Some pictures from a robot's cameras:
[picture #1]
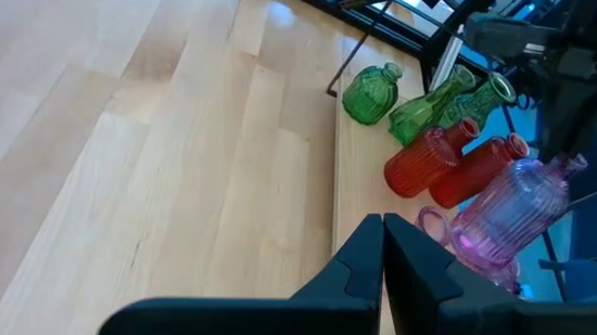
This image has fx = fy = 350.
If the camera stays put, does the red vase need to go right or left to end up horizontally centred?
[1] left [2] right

1

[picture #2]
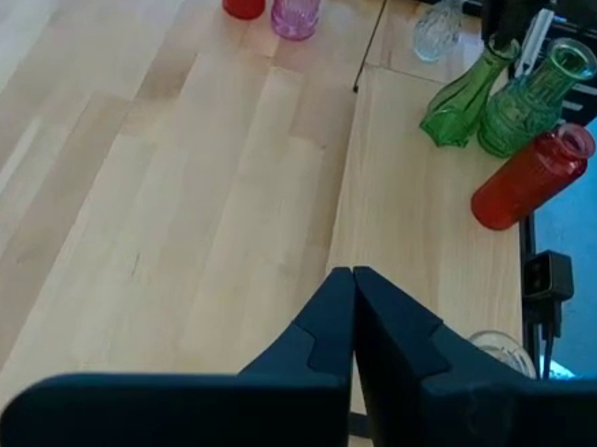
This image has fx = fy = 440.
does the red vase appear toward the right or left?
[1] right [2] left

1

